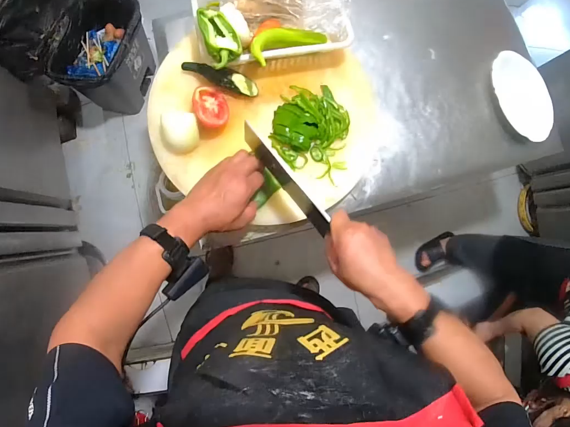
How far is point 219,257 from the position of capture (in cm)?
138.0

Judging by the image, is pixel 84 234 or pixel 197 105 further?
pixel 84 234

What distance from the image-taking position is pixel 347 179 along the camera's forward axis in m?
0.60

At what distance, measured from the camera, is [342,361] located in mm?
323

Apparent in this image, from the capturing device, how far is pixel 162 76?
56.1 cm

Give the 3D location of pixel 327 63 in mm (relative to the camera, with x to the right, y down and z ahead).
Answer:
(86, -289, 606)

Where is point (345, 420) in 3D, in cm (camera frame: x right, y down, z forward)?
(4.9, 15.7, 22.2)

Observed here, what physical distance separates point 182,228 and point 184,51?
0.36 metres

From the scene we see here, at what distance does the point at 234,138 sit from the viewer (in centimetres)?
56.6

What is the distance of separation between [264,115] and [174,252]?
0.973 feet

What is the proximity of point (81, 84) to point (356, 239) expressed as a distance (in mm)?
1039

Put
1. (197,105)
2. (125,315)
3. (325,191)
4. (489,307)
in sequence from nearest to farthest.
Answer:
(125,315)
(197,105)
(325,191)
(489,307)

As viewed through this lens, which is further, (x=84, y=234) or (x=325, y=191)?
(x=84, y=234)

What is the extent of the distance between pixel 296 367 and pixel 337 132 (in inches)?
15.98

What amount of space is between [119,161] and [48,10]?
29.30 inches

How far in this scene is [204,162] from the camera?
0.56 meters

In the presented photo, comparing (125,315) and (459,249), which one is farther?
(459,249)

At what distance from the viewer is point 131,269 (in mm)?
350

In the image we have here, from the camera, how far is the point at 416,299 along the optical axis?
0.37 meters

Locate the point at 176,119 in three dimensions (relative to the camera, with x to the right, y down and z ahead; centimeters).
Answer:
(-17.4, -15.4, 51.7)

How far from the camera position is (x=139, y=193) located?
1.33 meters

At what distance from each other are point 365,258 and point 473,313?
101.8cm

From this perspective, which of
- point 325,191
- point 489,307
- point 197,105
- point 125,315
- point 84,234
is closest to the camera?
point 125,315
